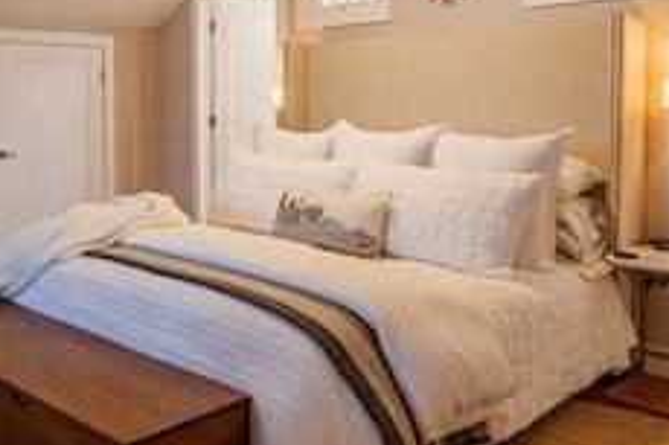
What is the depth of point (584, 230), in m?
3.41
